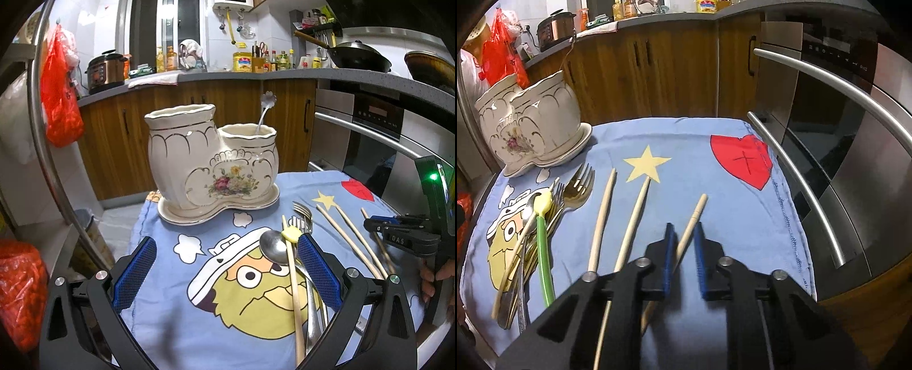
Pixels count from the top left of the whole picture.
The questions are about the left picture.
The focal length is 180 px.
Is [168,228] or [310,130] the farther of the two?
[310,130]

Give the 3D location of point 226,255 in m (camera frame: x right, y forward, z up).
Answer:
(-0.003, 0.196, -0.080)

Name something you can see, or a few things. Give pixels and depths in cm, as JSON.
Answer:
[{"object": "cream ceramic holder", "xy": [210, 159], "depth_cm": 19.1}, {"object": "spoon", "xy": [274, 246], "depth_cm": 19.4}]

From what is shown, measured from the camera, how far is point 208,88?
0.892 meters

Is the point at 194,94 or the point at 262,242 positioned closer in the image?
the point at 262,242

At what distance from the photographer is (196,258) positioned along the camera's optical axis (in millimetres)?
191

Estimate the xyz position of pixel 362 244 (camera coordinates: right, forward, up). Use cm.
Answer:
(18.8, 18.4, -7.9)

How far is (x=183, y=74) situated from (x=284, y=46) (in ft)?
3.211

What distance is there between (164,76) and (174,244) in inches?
36.53

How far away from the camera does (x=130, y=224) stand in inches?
37.79

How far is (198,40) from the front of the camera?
123.3 centimetres

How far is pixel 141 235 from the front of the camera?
210 millimetres

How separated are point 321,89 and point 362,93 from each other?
0.190m

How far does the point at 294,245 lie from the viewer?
195 millimetres

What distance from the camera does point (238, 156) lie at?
207mm

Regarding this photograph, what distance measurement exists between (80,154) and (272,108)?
123.3 centimetres

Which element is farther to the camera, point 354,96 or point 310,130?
point 310,130

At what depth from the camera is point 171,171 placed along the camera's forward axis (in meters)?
0.181
